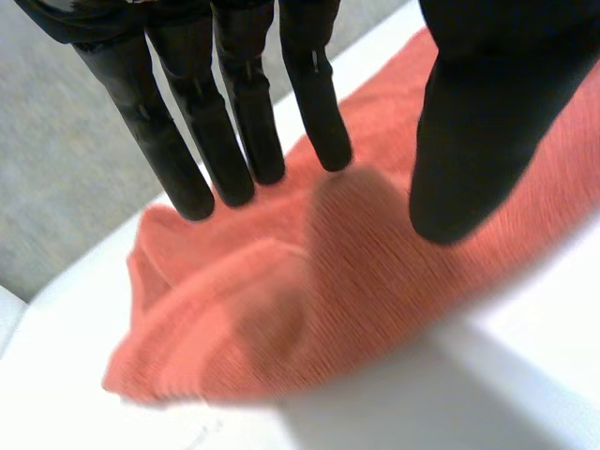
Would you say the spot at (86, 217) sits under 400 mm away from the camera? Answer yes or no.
no
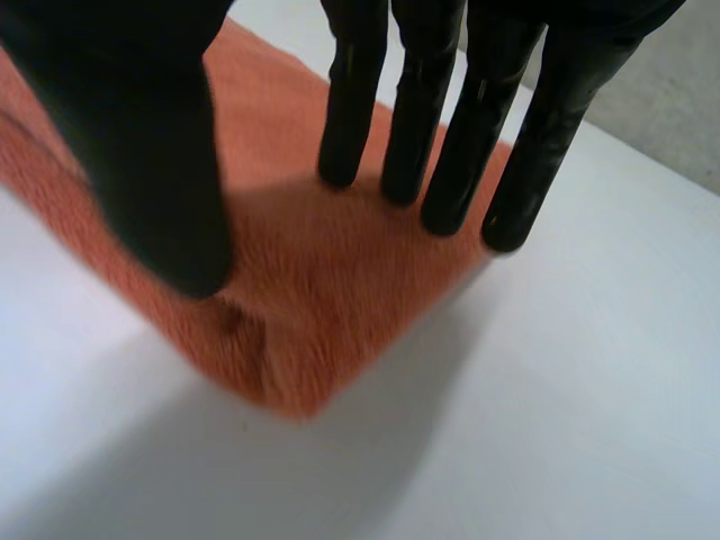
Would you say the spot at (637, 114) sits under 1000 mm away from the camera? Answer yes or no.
yes
